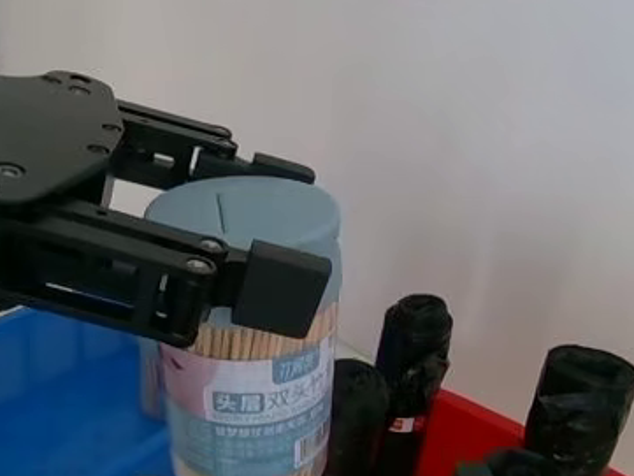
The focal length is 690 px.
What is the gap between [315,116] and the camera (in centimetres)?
59.3

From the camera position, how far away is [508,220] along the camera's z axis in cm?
52.2

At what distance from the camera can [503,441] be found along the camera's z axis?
45.8 cm

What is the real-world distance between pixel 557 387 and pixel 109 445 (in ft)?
1.016

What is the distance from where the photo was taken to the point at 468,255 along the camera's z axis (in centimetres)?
54.9

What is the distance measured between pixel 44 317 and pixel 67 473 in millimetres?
116

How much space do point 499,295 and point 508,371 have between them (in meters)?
0.065

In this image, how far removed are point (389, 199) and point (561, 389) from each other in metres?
0.259

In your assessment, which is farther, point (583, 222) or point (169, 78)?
point (169, 78)

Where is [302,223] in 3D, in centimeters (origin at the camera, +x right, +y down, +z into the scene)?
(-0.3, -0.3, 16.4)

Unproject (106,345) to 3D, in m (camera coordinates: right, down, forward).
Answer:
(-0.174, 0.088, 0.560)

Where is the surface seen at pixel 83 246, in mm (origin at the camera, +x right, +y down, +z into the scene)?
(-44, 2, 128)

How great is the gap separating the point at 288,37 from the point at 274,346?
0.466 meters

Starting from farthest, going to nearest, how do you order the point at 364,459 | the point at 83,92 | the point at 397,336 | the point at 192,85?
the point at 192,85
the point at 397,336
the point at 364,459
the point at 83,92

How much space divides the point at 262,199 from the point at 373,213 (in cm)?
41.7

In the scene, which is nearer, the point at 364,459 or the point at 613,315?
the point at 364,459

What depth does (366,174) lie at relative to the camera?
58.1 centimetres

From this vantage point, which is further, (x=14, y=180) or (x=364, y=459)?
(x=364, y=459)

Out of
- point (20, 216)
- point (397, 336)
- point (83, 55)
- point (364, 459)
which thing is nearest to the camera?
point (20, 216)

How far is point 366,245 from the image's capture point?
23.66 inches

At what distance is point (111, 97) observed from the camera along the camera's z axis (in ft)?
0.622

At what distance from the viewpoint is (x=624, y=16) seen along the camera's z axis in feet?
1.449

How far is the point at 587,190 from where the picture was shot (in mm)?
483
